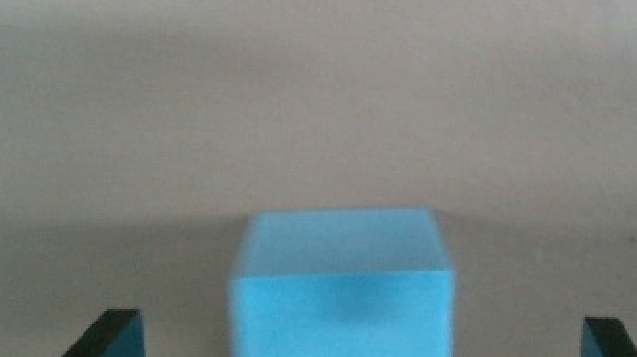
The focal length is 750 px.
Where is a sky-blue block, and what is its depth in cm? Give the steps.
Pixel: (342, 292)
Endpoints: (233, 347), (452, 341)
Apparent size = √((452 − 233)² + (347 − 341)²) = 219 px
Actual size ≈ 5.8 cm
Depth = focal length × actual size ÷ apparent size = 750 × 5.8 ÷ 219 = 19.9 cm
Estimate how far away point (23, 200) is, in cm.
25.5
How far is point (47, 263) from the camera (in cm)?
25.9
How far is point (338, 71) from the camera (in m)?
0.255
